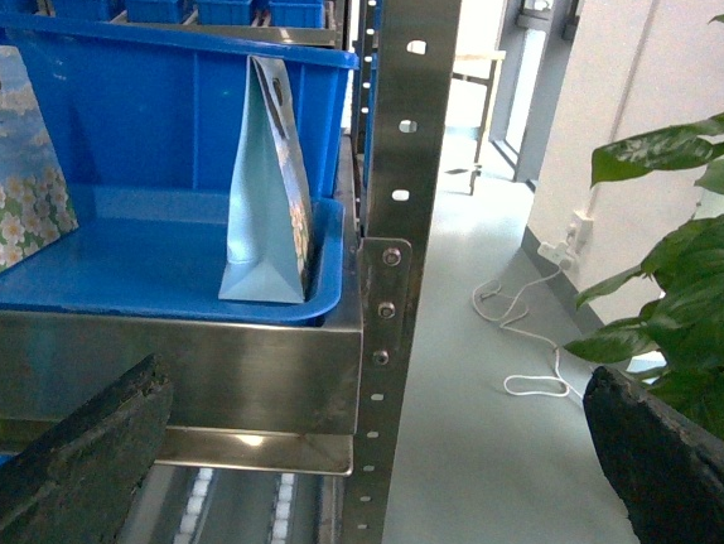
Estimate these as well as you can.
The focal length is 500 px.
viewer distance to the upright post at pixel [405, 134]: 35 cm.
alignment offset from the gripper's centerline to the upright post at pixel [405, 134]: 4 cm to the right, 3 cm down.
